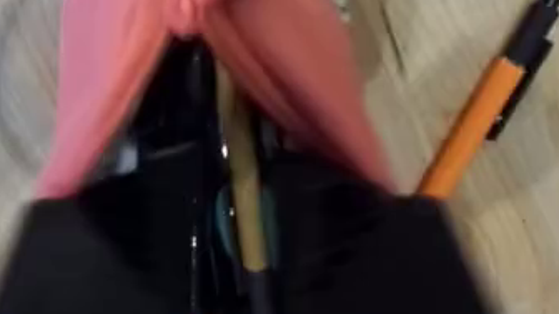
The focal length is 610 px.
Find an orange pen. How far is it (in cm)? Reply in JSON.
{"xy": [501, 88], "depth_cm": 22.7}
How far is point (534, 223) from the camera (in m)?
0.26
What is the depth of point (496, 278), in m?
0.27
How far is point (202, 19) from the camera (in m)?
0.16
